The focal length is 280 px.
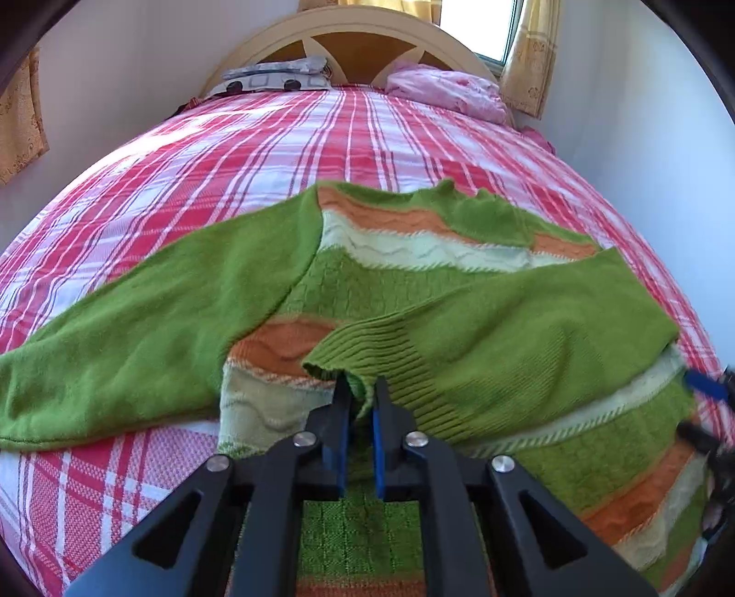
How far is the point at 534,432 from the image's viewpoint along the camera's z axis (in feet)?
0.362

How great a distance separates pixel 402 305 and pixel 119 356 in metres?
0.169

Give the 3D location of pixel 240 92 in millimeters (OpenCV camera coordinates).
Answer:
(-525, -980, 880)

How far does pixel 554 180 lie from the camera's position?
1.530 feet

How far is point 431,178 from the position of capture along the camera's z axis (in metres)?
0.312

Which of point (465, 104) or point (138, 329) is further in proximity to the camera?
point (465, 104)

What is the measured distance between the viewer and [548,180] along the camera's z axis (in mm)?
445

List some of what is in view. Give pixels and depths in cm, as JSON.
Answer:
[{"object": "green striped sweater", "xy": [460, 331], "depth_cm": 14.9}, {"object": "red plaid bed", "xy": [193, 193], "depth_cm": 24.4}]

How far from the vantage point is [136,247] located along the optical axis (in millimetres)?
185

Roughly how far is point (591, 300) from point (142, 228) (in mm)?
420

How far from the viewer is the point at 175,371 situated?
0.116 metres

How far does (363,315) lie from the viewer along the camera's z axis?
6.05 inches

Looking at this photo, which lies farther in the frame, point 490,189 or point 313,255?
point 490,189

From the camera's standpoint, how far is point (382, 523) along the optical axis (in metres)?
0.087

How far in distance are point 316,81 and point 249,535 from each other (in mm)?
1441

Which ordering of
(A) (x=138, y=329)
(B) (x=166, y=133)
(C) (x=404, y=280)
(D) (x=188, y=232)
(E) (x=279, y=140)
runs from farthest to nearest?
(B) (x=166, y=133), (E) (x=279, y=140), (D) (x=188, y=232), (C) (x=404, y=280), (A) (x=138, y=329)

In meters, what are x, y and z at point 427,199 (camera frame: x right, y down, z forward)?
(0.067, -0.112, 0.254)

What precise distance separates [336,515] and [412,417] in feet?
0.165
